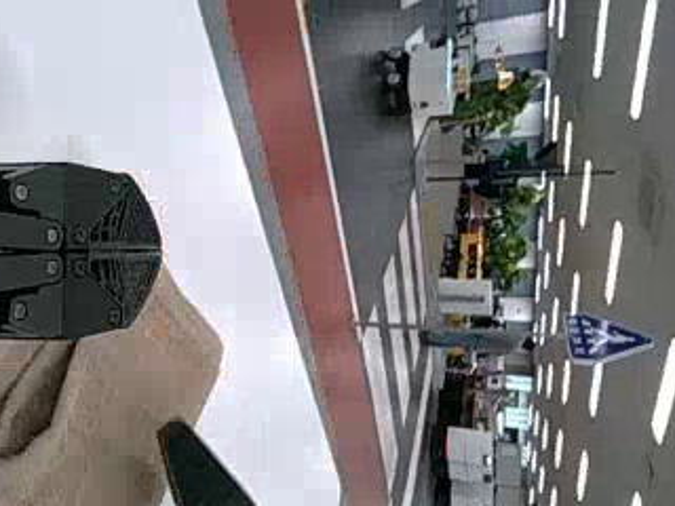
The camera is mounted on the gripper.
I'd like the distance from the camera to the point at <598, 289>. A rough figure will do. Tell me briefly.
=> Measured from the camera, the point at <598, 289> is 749 centimetres away.
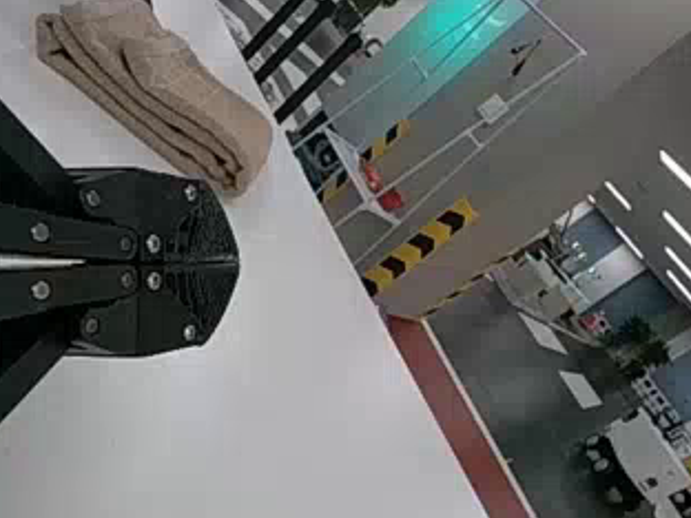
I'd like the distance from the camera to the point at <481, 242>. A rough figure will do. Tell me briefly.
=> Measured from the camera, the point at <481, 242> is 259 centimetres away.
